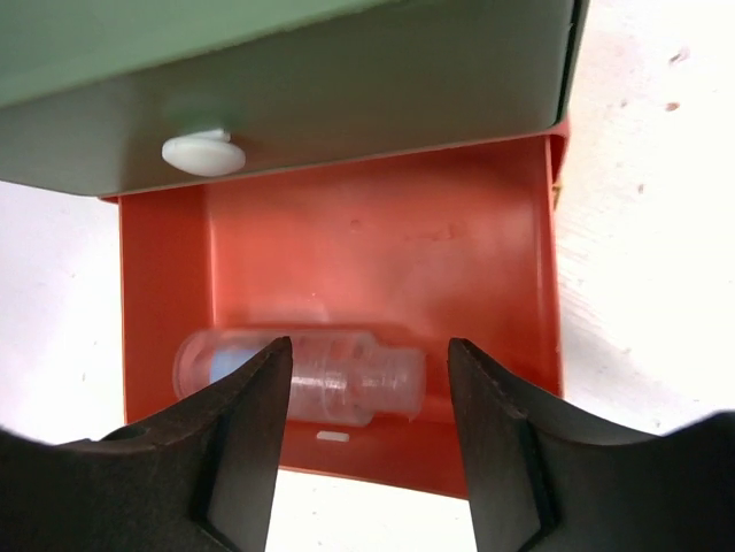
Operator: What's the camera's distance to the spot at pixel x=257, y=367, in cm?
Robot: 11.4 centimeters.
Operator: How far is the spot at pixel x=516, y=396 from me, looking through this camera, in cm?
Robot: 9.2 centimeters.
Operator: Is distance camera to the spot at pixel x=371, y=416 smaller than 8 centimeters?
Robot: No.
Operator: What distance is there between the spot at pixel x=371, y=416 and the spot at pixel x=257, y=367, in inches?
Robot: 3.9 inches.
